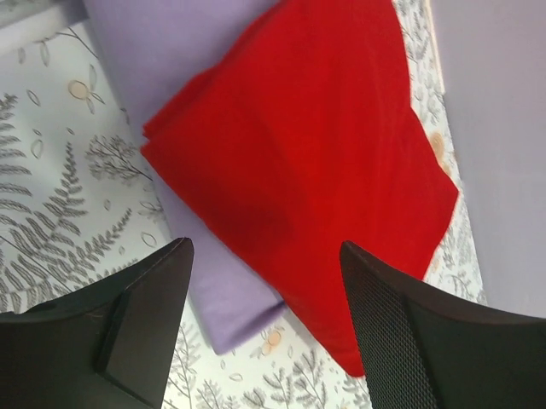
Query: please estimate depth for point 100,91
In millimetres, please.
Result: Around 163 millimetres
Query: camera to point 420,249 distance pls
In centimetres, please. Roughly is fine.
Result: Around 28 centimetres
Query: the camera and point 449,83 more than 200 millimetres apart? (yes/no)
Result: Yes
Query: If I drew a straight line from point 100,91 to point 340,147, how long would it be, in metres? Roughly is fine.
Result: Around 0.14 metres
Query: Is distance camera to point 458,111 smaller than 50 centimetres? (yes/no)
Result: Yes
